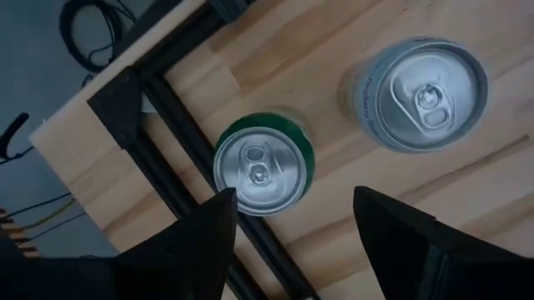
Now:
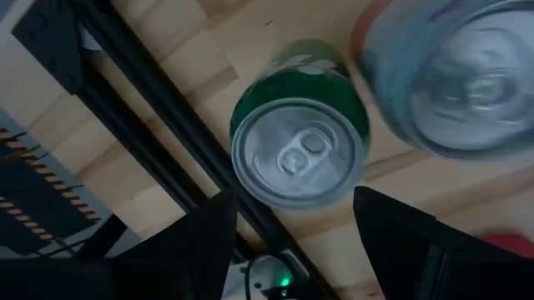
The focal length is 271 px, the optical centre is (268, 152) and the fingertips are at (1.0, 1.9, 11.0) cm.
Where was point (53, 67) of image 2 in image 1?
[113, 127]
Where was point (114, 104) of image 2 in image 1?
[156, 156]
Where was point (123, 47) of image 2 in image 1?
[173, 110]
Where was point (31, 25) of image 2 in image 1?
[104, 95]
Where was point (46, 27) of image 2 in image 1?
[115, 96]
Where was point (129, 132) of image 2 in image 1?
[166, 180]
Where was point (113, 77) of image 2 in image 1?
[158, 134]
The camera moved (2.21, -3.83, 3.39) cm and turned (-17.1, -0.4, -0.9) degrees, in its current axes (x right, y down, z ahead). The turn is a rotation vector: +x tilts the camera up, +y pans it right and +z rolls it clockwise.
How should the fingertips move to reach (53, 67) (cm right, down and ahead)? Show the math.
In image 1: (113, 127)
Lens distortion: small
Corrected for the turn = (113, 127) rotated by (17.1, 0.4, 0.9) degrees = (105, 38)
Disparity in x = 105 − 53 = 52 px
Pixels from centre = 105 − 268 = -163 px
Depth = (focal length × move right − pixels from centre × move ahead) ÷ disparity = (271 × 2.21 − (-163) × 3.39) ÷ 52 = (598.91 − (-552.57)) ÷ 52 = 1151.48 ÷ 52 = 22.1 cm
Right of the camera ≈ -17.8 cm
Down from the camera ≈ -7.0 cm
From the fingertips = (right, down, depth) − fingertips = (-17.8, -7.0, 22.1) − (1.0, 1.9, 11.0) = (-18.8, -8.9, 11.1) cm
Between the fingers? no
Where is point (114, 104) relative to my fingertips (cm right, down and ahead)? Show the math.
In image 1: (156, 156)
Lens distortion: small
Corrected for the turn = (156, 156) rotated by (17.1, 0.4, 0.9) degrees = (154, 71)
Disparity in x = 154 − 114 = 40 px
Pixels from centre = 154 − 268 = -114 px
Depth = (focal length × move right − pixels from centre × move ahead) ÷ disparity = (271 × 2.21 − (-114) × 3.39) ÷ 40 = (598.91 − (-386.46)) ÷ 40 = 985.37 ÷ 40 = 24.6 cm
Right of the camera = (x − centre x) × depth ÷ focal length = (114 − 268) × 24.6 ÷ 271 = -14.0 cm
Down from the camera = (y − centre y) × depth ÷ focal length = (104 − 152) × 24.6 ÷ 271 = -4.4 cm
From the fingertips = (right, down, depth) − fingertips = (-14.0, -4.4, 24.6) − (1.0, 1.9, 11.0) = (-15.0, -6.3, 13.6) cm
Between the fingers? no
